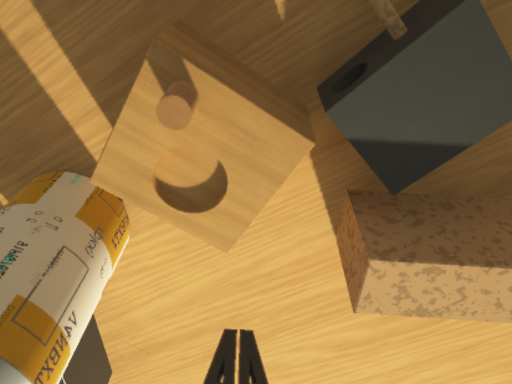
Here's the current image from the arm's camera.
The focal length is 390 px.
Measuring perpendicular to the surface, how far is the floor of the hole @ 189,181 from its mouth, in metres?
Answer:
approx. 0.006 metres
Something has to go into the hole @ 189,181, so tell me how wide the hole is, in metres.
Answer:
approx. 0.033 metres
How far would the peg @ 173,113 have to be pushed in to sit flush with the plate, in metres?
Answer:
approx. 0.018 metres
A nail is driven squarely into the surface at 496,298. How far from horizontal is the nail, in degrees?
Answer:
approx. 90°
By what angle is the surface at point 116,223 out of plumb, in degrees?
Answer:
approx. 0°
